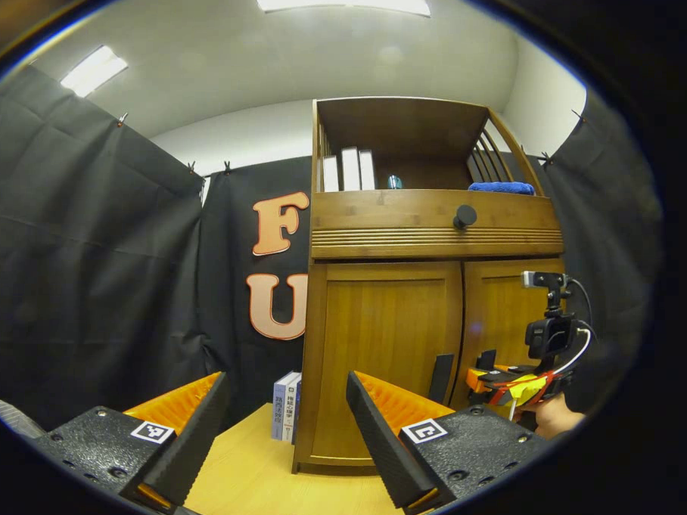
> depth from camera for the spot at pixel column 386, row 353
About 0.390 m.
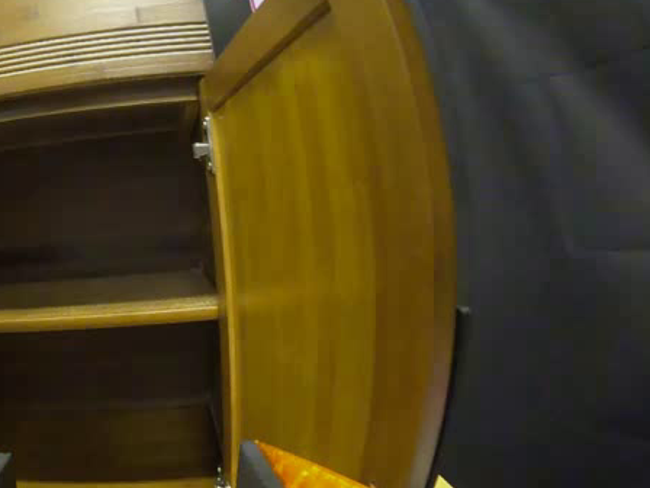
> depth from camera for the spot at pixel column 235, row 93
About 0.319 m.
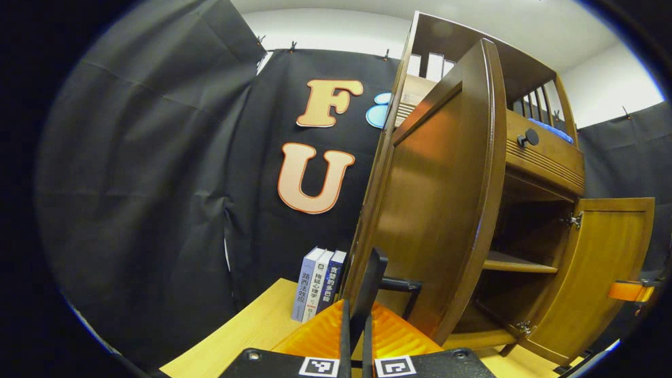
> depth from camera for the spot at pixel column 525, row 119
About 0.335 m.
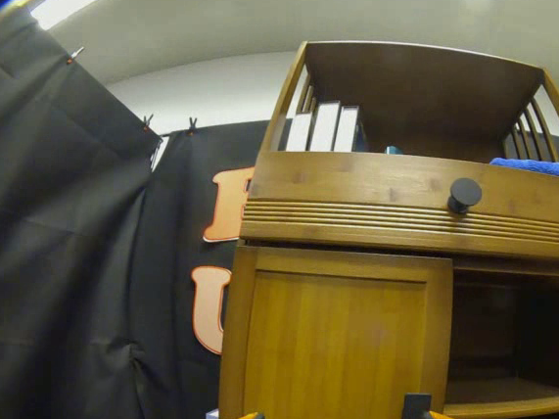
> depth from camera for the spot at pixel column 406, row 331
About 0.315 m.
